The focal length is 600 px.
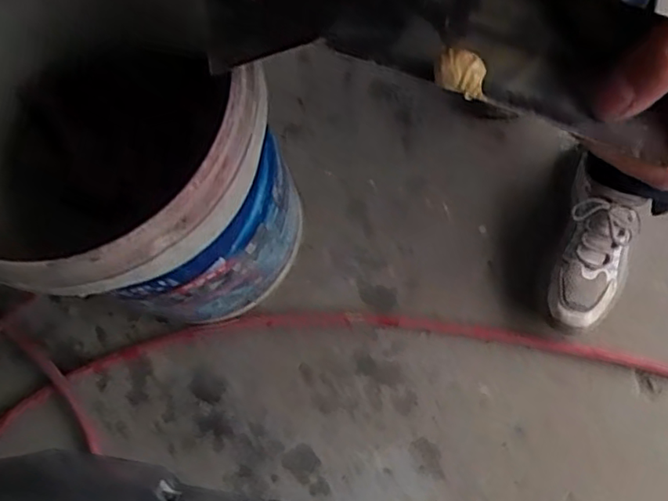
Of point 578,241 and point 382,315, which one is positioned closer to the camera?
point 578,241

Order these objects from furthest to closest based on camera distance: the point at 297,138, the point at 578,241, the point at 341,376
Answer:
1. the point at 297,138
2. the point at 341,376
3. the point at 578,241

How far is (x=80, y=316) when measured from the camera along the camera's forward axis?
2.765 ft

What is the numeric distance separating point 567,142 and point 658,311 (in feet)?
0.837

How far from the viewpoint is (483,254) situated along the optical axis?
804mm

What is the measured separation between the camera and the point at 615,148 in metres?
0.227

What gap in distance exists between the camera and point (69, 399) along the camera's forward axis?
809 mm

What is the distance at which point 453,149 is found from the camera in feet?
2.802

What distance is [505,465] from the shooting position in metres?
0.714

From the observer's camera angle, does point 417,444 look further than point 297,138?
No

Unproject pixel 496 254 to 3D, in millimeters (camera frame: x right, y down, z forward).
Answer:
(219, 7, 801)

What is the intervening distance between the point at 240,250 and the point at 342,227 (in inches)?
8.98

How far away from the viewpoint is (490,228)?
2.660ft

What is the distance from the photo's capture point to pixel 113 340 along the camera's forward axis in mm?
833

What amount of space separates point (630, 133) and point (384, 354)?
0.588m

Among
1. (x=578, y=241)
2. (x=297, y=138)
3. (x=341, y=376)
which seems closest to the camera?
(x=578, y=241)

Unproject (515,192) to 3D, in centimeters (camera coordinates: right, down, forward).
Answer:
(24.8, -7.6, 81.7)

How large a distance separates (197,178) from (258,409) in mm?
394

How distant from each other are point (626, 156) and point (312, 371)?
2.007 ft

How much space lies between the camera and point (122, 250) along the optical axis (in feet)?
1.623

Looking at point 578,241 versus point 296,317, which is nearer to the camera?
point 578,241

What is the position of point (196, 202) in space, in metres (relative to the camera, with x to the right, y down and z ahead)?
(-0.106, -0.035, 0.501)

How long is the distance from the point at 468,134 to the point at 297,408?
44.3 centimetres
